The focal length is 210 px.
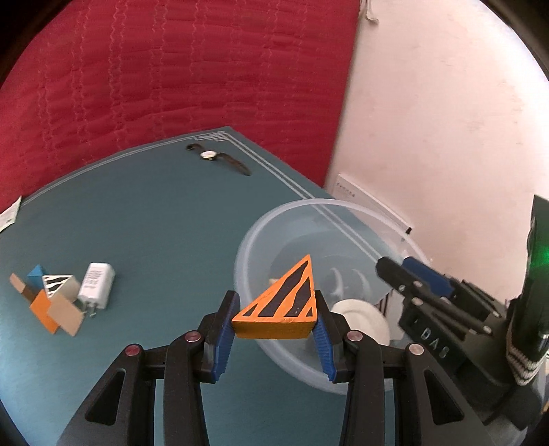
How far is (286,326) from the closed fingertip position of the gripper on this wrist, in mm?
37

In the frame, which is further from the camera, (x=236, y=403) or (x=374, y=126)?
(x=374, y=126)

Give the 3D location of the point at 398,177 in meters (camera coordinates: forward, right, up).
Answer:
(0.671, 0.459, 0.236)

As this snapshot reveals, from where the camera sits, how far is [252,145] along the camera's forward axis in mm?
448

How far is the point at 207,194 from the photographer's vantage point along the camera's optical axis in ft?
0.990

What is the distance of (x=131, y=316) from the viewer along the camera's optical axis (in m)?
0.159

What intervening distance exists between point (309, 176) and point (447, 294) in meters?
0.807

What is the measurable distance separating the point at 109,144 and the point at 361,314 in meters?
0.595

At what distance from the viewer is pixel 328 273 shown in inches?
8.97

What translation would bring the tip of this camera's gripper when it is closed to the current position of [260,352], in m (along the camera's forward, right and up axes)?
(0.030, -0.012, -0.058)

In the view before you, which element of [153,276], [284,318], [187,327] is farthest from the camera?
[153,276]

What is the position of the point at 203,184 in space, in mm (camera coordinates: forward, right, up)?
(318, -114, 91)

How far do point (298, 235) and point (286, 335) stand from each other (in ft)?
0.547

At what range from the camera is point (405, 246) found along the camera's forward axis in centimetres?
24.3

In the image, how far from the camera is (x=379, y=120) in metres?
0.632

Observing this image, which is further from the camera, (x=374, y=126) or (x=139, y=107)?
(x=374, y=126)

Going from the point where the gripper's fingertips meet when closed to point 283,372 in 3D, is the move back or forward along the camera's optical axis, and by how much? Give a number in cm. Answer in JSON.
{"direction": "forward", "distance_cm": 1.9}

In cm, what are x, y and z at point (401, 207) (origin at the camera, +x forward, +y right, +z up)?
(70.4, 48.3, 12.9)

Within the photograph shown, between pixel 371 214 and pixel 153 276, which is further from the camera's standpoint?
pixel 371 214

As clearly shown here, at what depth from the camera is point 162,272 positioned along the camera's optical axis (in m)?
0.199

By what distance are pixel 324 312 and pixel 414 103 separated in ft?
2.536

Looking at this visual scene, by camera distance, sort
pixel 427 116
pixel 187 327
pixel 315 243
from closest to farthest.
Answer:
pixel 187 327
pixel 315 243
pixel 427 116

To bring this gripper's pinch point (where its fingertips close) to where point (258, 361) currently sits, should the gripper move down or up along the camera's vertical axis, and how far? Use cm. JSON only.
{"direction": "down", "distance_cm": 6.4}

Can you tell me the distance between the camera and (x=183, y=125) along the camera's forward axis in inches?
17.83

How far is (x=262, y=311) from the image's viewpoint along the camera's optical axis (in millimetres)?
97

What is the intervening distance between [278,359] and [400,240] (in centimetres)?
21.9

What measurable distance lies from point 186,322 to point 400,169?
795 millimetres
